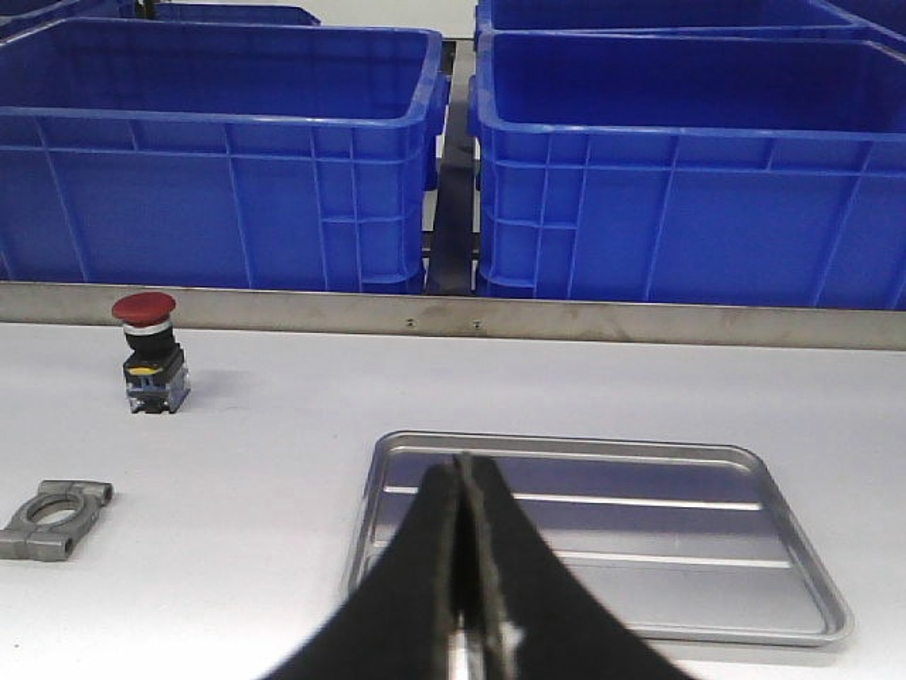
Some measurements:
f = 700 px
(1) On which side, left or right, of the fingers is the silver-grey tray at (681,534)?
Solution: right
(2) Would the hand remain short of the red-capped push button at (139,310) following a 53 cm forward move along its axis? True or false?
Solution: False
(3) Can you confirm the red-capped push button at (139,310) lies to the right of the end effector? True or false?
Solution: False
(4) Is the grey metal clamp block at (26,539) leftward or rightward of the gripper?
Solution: left
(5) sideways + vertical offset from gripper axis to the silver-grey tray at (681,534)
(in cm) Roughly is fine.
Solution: right: 12; down: 17
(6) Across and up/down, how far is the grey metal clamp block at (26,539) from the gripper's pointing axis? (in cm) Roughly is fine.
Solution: left: 22; down: 15
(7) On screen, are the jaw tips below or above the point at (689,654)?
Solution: Above
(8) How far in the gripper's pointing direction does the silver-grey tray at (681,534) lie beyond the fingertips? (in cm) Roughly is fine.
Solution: 22
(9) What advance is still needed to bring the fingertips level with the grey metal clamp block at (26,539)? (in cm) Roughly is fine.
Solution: 19
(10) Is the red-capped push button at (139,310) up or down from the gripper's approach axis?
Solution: down
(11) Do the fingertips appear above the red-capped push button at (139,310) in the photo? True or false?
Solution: False
